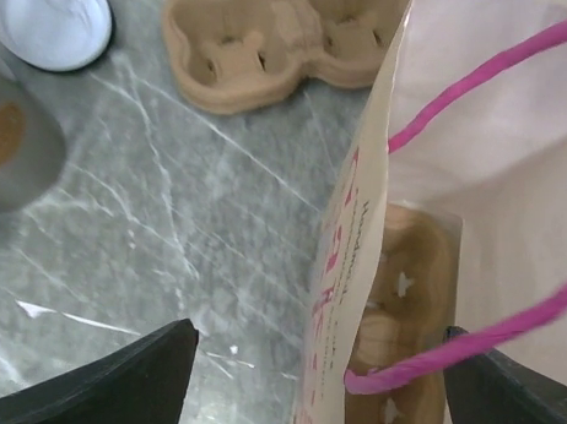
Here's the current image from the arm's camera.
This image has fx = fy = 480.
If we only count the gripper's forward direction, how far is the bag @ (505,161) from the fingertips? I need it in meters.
about 0.149 m

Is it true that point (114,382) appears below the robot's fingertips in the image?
yes

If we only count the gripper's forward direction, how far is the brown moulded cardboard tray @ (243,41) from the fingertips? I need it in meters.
about 0.349 m

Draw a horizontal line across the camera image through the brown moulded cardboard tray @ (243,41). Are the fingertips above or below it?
below

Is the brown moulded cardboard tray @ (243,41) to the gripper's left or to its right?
left

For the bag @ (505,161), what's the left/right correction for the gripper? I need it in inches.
right: 4.0 in

